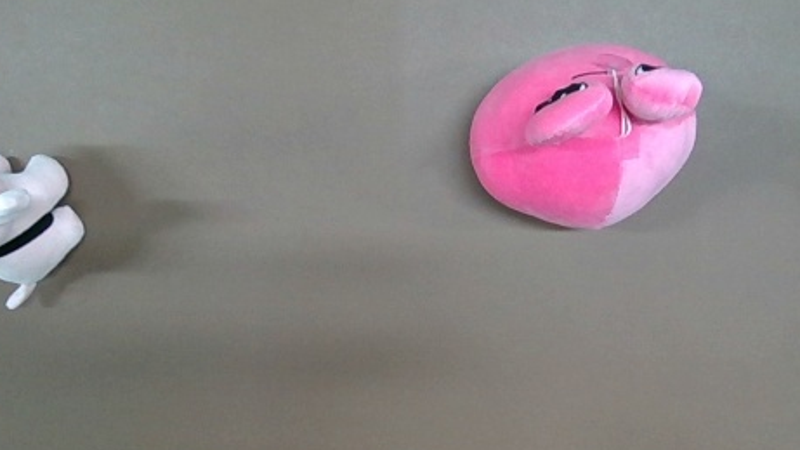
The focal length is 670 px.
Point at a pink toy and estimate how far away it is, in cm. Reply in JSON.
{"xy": [587, 129], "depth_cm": 47.6}
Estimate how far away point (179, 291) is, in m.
0.668
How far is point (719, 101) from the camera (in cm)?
62.8
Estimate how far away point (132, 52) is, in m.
0.621
